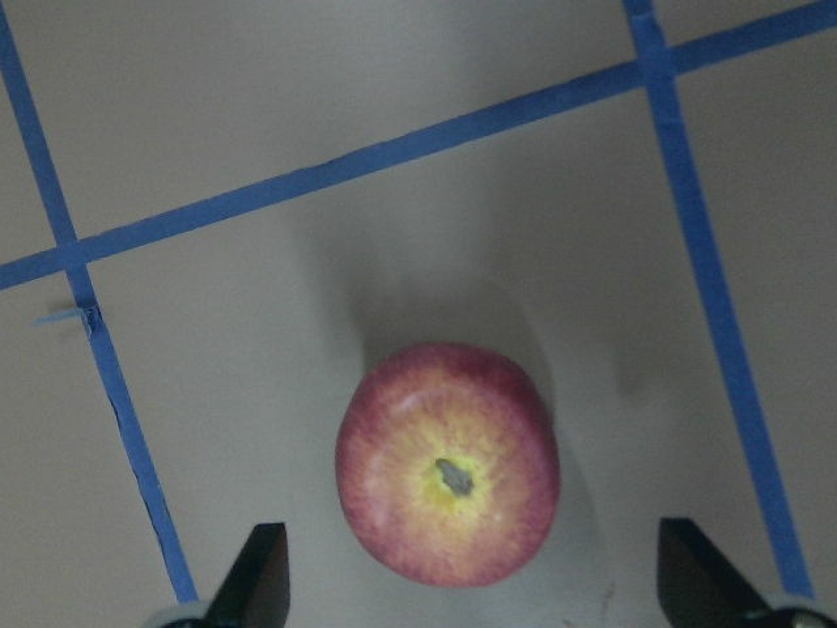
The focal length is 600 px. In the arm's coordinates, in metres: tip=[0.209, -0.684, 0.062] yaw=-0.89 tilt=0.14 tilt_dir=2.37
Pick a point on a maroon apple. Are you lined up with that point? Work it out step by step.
Maroon apple: at (449, 478)
Where the gripper would land: (474, 491)
Gap right in the picture: about -0.008 m
Gap up in the picture: about 0.005 m
Picture right, in the arm's axes = (cos(yaw), sin(yaw)) = (cos(-0.89), sin(-0.89)) = (0.629, -0.777)
Picture up, in the arm's axes = (-sin(yaw), cos(yaw)) = (0.777, 0.629)
Move = gap right * picture right + gap up * picture up = -0.008 * (0.629, -0.777) + 0.005 * (0.777, 0.629) = (-0.001, 0.009) m
Target = tip + move = (0.209, -0.684) + (-0.001, 0.009) = (0.208, -0.675) m
Length of the move = sqrt((-0.001)^2 + 0.009^2) = 0.009 m
Lined up (within 0.02 m)? 0.009 < 0.02, so yes
